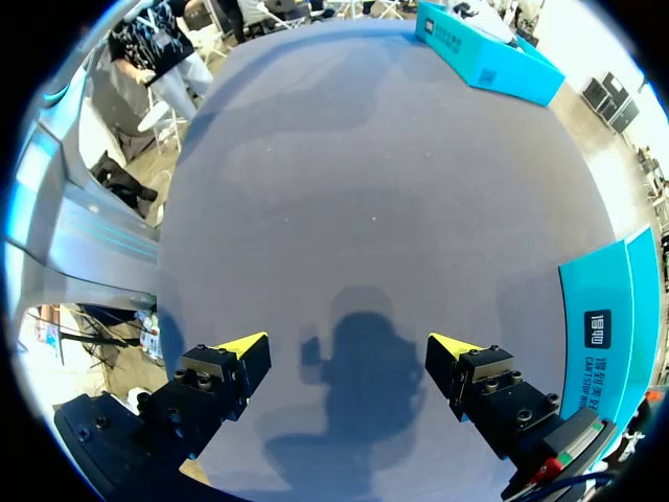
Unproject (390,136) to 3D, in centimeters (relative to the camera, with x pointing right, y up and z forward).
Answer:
(6.2, 18.0, 29.0)

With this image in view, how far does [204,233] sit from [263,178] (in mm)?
121

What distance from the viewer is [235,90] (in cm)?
36.3

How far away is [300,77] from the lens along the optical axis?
13.69 inches

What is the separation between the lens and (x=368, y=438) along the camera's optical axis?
0.20m

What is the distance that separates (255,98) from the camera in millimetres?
341

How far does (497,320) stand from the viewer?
22.1cm

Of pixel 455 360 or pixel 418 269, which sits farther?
pixel 418 269

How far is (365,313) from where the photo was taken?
0.24 metres

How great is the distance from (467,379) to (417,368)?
0.575 ft

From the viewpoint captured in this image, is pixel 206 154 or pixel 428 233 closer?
pixel 428 233

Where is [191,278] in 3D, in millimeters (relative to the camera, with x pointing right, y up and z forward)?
(-228, -31, 258)

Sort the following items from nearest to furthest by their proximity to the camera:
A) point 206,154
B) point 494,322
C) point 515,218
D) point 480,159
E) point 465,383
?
point 465,383 → point 494,322 → point 515,218 → point 480,159 → point 206,154

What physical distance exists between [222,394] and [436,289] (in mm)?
231

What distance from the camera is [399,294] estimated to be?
23.8 cm

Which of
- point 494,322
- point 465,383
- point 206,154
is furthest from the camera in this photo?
point 206,154

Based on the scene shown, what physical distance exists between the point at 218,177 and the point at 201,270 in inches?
6.01

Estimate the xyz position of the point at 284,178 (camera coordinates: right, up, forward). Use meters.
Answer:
(-0.089, 0.109, 0.283)

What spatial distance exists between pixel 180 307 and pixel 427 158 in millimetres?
421

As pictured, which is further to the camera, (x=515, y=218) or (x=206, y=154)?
(x=206, y=154)

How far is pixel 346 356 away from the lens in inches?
8.91

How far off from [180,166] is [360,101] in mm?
367

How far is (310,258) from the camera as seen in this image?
0.25 meters
